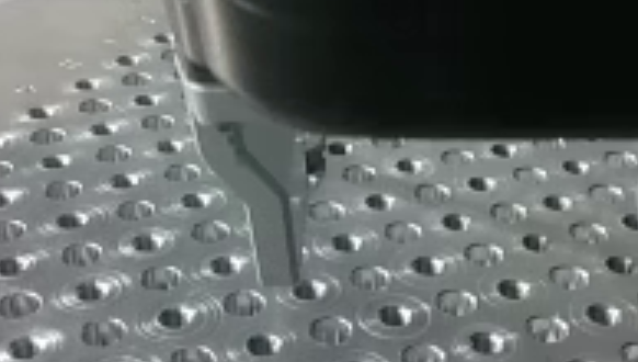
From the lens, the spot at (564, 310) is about 0.21 m away.
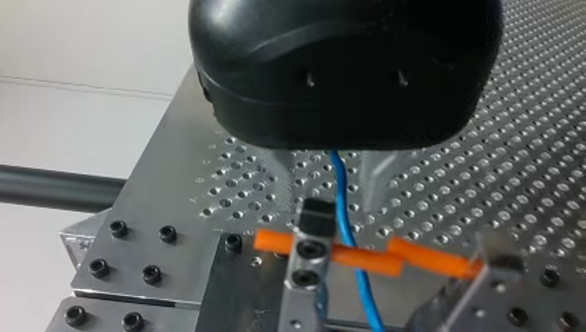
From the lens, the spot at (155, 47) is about 1.46 m away.
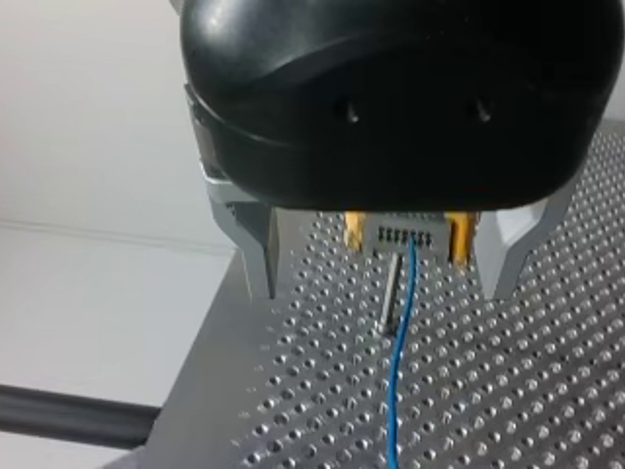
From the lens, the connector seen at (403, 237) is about 0.32 m away.
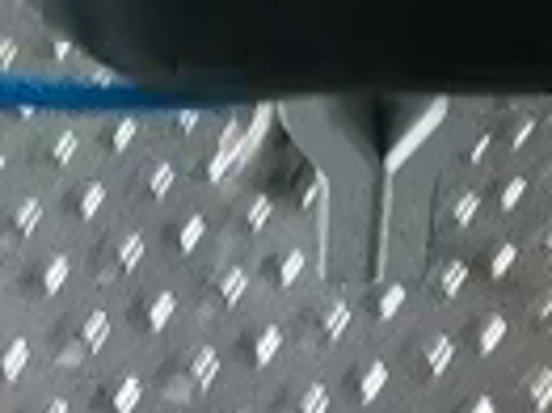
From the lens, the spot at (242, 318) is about 0.23 m away.
